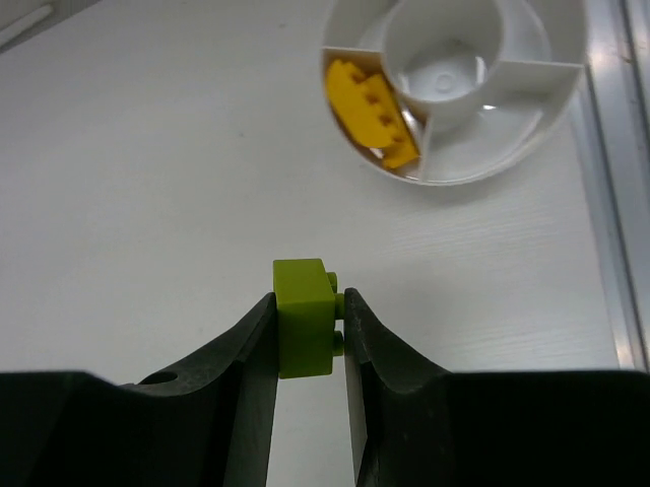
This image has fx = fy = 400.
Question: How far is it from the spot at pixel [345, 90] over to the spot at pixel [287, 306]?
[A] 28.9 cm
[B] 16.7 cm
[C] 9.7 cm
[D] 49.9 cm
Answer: B

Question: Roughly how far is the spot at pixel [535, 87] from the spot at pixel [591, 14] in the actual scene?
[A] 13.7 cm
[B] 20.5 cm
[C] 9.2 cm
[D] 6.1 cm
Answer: C

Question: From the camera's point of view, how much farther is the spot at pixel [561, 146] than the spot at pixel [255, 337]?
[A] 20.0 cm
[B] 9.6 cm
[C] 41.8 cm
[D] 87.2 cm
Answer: A

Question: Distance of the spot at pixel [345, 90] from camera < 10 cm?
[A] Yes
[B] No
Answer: B

